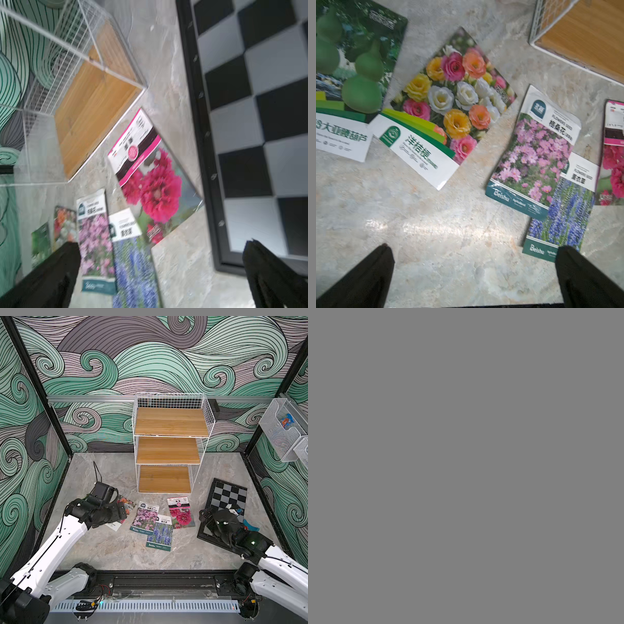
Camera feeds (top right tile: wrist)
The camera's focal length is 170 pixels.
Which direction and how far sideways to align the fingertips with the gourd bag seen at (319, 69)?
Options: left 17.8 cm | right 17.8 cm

left 17.8 cm

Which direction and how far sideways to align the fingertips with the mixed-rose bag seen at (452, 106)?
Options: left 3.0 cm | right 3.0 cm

left 3.0 cm

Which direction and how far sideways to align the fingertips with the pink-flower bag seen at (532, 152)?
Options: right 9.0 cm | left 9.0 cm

right 9.0 cm

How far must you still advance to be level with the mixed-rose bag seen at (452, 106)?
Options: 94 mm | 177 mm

177 mm

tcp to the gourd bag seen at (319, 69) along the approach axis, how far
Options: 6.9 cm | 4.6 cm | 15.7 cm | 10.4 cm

15.7 cm

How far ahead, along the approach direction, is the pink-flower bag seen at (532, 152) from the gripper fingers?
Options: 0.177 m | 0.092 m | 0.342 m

0.177 m

